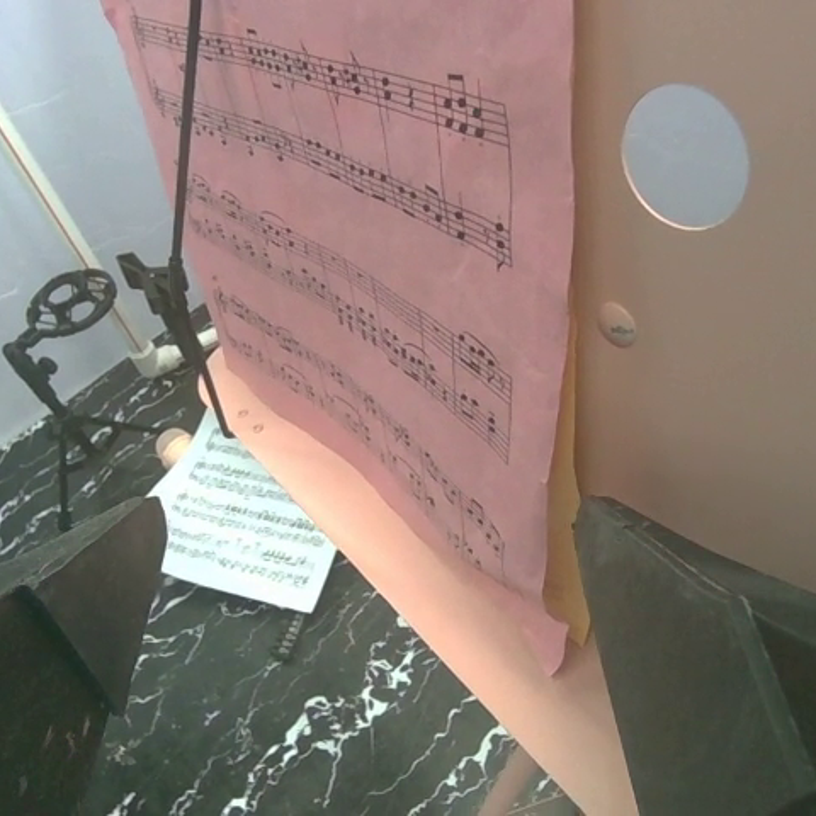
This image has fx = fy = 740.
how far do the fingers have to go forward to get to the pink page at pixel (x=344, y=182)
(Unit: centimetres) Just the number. 7.8
